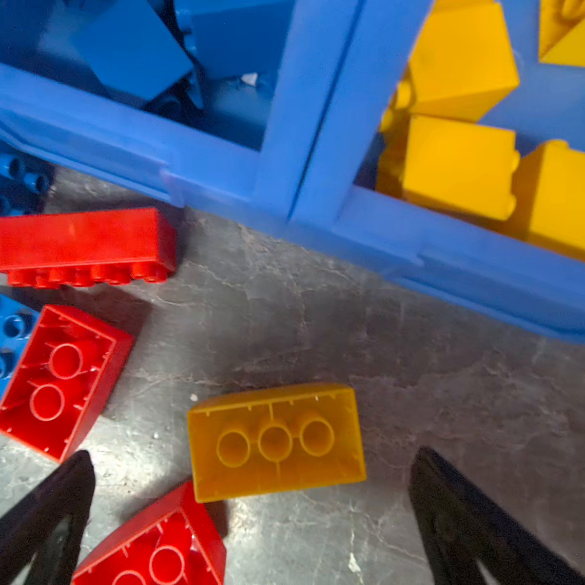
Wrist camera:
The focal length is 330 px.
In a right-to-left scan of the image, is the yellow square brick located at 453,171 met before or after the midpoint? before
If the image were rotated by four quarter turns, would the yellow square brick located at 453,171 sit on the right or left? right
